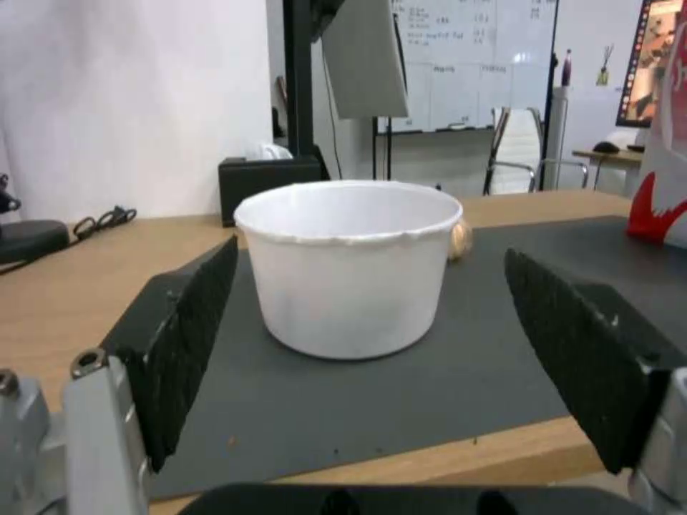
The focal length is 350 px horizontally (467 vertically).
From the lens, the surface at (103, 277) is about 0.486 meters away.
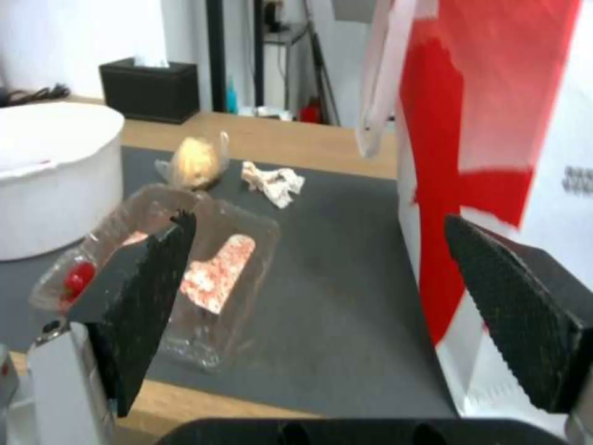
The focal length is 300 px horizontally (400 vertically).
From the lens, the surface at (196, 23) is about 0.957 meters away.
